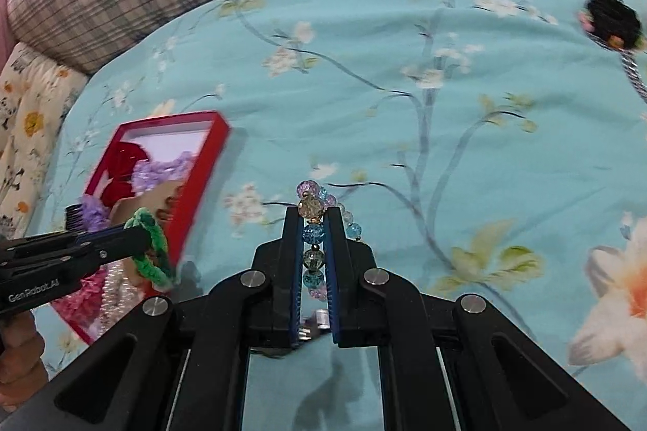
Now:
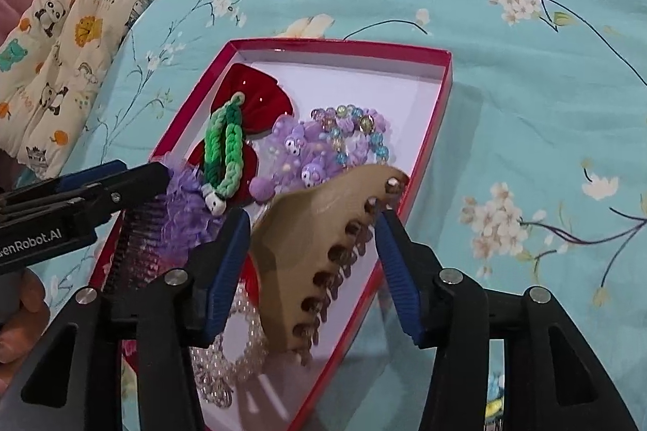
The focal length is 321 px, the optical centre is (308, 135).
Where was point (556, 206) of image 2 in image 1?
[287, 190]
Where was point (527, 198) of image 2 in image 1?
[268, 188]
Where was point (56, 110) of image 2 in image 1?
[17, 187]
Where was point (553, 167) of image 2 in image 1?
[286, 165]
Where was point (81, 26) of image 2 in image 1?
[28, 120]
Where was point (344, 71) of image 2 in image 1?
[178, 134]
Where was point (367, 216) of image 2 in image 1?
[167, 207]
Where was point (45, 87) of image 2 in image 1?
[7, 169]
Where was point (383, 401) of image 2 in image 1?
hidden
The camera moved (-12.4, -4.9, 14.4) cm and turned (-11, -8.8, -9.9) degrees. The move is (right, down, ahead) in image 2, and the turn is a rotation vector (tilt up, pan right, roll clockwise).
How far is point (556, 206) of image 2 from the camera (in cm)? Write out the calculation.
Same point in image 1: (287, 190)
Lens distortion: too large to triangulate
Depth ≈ 14.2 cm
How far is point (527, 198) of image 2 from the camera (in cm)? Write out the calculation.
Same point in image 1: (268, 188)
Lens distortion: too large to triangulate
Depth ≈ 15.3 cm
